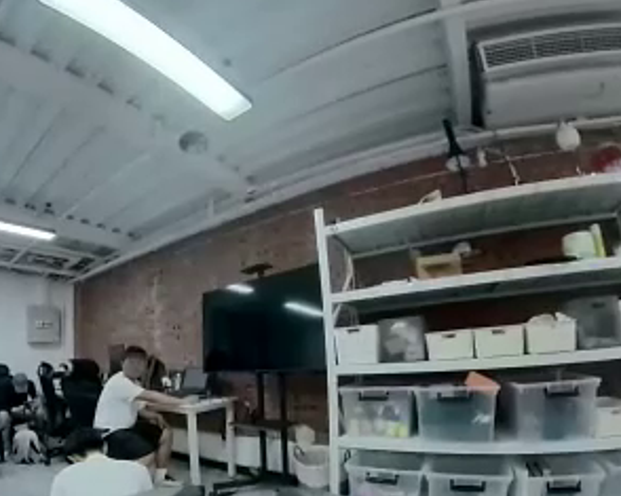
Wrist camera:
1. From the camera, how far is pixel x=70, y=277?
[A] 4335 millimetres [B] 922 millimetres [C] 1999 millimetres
A
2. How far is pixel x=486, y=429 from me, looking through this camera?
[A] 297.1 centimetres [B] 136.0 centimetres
B
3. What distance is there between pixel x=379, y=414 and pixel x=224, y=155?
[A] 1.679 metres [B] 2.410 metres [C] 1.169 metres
B
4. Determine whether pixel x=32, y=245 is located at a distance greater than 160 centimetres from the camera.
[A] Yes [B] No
A
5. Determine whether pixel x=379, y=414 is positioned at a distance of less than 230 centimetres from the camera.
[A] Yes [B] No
A
